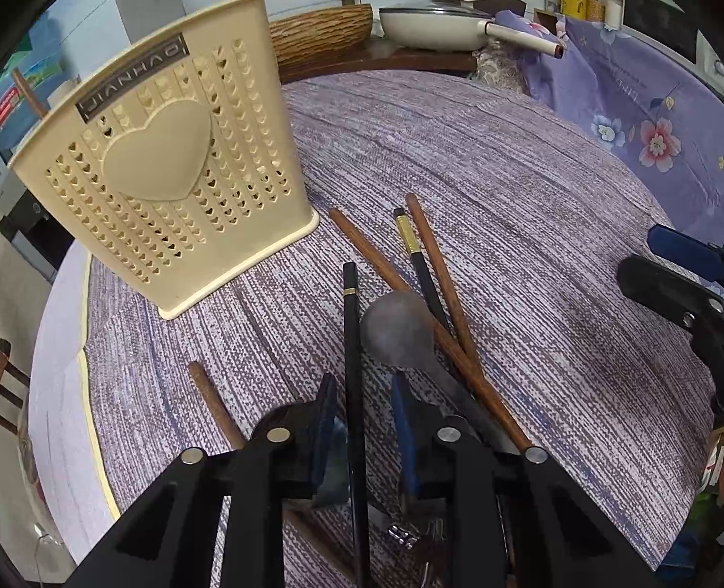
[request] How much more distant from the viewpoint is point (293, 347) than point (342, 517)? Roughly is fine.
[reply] Measured from the camera, point (293, 347) sits behind point (342, 517) by 5 cm.
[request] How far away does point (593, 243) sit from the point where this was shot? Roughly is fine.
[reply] Point (593, 243) appears at a camera distance of 16 cm.
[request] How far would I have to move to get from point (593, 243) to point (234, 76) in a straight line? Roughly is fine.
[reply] The distance from point (593, 243) to point (234, 76) is 24 cm.
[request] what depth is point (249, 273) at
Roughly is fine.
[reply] The distance between the lens and point (249, 273) is 18 cm.
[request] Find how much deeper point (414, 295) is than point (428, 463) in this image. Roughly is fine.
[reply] Point (414, 295) is more remote from the camera than point (428, 463) by 8 cm.
